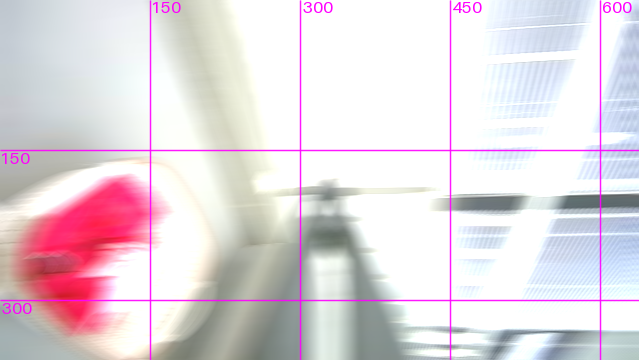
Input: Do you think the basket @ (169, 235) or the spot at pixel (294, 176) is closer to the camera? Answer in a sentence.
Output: The basket @ (169, 235) is in front.
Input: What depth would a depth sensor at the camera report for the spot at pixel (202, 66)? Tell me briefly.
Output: Maybe 63.3 centimetres.
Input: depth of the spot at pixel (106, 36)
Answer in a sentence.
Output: It's roughly 43.9 centimetres from the lens.
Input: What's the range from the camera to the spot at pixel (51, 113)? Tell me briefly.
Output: Somewhere near 35.7 centimetres.
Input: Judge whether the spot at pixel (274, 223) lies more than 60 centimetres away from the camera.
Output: Yes.
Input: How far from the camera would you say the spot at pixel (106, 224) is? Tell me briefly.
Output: 37.4 centimetres, roughly.
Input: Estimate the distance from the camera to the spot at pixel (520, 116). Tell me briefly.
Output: 73.5 centimetres from the camera.
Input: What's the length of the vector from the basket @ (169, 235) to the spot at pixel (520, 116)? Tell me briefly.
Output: Straight line: 99.9 centimetres.
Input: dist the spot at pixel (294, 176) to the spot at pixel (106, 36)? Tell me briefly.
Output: Somewhere around 67.8 centimetres.
